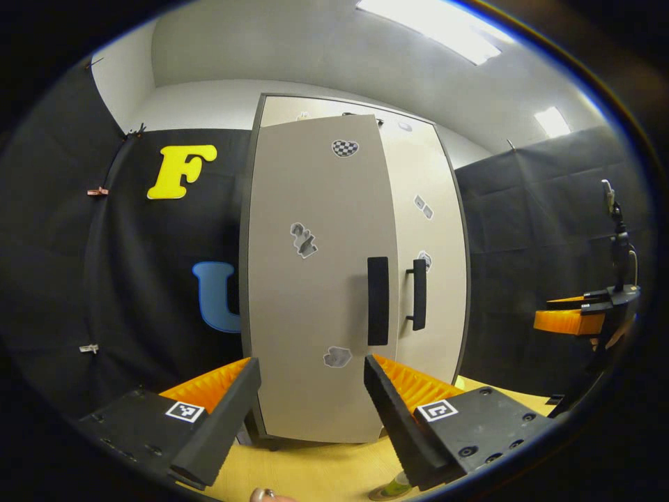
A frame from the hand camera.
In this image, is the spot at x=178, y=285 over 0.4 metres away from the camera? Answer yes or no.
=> yes
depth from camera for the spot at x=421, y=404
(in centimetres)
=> The camera is 7.4 centimetres from the spot at x=421, y=404.
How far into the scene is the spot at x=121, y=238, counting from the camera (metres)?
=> It's about 0.578 metres away.
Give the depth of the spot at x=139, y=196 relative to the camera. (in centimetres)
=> Maybe 63.1 centimetres.
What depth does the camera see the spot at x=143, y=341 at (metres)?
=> 0.574 metres.
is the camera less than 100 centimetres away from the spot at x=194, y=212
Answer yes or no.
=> yes
